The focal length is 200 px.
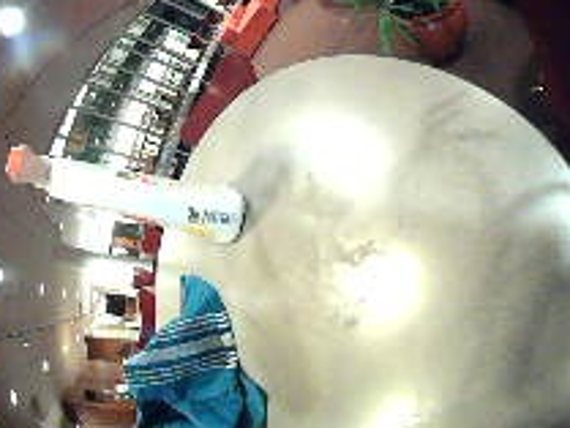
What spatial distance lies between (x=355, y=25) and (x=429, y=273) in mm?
1977

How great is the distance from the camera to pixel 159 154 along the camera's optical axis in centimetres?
376.2

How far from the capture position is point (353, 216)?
0.133m

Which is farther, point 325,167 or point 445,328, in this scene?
point 325,167

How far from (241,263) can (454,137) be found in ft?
0.731

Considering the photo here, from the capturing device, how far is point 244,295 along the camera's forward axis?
0.701 feet

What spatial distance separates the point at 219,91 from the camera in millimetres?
555

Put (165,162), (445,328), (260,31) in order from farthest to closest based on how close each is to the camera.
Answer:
(165,162)
(260,31)
(445,328)

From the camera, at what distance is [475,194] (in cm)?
7.8

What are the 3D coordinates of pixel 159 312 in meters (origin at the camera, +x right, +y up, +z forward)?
(-0.417, -0.328, 0.586)

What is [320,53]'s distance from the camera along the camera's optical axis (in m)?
1.501

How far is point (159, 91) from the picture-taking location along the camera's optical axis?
405.8 cm

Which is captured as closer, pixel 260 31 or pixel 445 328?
pixel 445 328

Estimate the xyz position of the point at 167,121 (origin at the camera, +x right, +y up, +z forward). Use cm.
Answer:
(-263.2, 202.9, 396.7)

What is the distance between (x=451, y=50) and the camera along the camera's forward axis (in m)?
0.549

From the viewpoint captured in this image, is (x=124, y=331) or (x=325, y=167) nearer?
(x=325, y=167)

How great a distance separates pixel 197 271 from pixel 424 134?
0.363 m

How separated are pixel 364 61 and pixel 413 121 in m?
0.086

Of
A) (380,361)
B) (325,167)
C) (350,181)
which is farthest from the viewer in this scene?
(325,167)

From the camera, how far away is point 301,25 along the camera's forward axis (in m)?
1.881

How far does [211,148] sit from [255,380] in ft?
1.316

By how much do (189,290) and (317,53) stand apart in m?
2.029

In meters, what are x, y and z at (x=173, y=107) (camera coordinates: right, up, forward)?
(-2.568, 2.381, 4.001)
